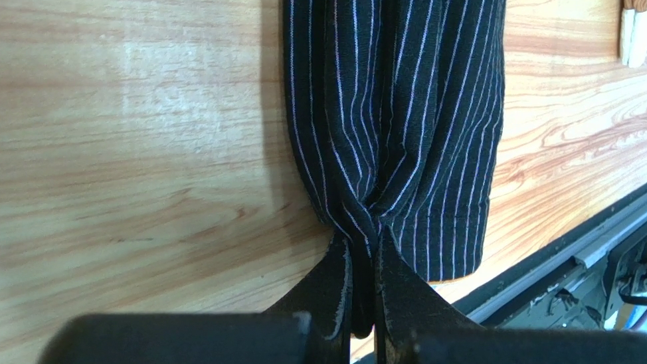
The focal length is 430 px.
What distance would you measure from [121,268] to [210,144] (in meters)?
0.038

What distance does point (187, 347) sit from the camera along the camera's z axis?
3.4cm

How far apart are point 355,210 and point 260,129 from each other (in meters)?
0.036

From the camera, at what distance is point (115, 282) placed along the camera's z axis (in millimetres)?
112

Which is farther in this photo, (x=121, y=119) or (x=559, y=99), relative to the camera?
(x=559, y=99)

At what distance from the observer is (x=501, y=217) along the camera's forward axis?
22.3 cm

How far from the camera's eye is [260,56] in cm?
11.9

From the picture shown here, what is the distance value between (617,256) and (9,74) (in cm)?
41.9

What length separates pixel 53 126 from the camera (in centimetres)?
9.6

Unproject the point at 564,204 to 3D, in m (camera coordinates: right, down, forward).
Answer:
(0.160, 0.015, 0.270)

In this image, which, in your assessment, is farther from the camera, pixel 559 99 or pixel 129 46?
pixel 559 99

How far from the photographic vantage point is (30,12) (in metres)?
0.089

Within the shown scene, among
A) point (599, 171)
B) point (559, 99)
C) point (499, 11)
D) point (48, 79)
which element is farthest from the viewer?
point (599, 171)

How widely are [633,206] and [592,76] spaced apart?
0.671 ft

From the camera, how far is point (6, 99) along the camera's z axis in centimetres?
9.0

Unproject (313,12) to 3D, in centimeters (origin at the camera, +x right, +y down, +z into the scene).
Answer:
(-0.3, -4.6, 11.7)

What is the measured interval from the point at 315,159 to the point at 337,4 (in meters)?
0.043

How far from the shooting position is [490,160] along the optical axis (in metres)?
0.160

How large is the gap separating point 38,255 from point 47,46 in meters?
0.045

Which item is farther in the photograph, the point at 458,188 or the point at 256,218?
the point at 458,188

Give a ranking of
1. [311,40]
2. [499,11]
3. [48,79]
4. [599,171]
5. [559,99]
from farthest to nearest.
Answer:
1. [599,171]
2. [559,99]
3. [499,11]
4. [311,40]
5. [48,79]

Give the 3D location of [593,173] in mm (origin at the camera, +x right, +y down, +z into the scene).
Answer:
(192, -6, 288)

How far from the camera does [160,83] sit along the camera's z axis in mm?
106
